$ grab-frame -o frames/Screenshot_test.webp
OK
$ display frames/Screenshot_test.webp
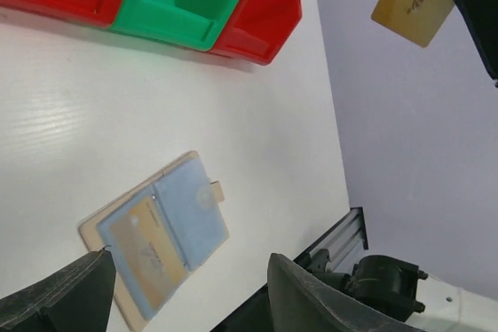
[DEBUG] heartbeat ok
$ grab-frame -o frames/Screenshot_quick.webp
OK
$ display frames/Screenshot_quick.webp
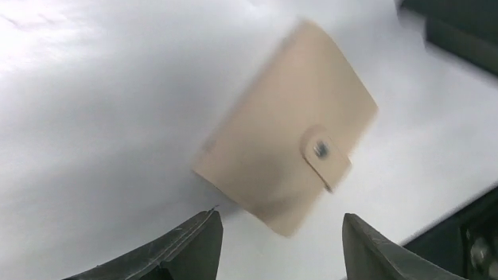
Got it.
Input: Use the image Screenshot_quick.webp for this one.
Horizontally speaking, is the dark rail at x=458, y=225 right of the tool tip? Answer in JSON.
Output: {"estimate": true}
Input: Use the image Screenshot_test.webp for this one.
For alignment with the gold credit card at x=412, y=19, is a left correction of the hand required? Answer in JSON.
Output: {"estimate": false}
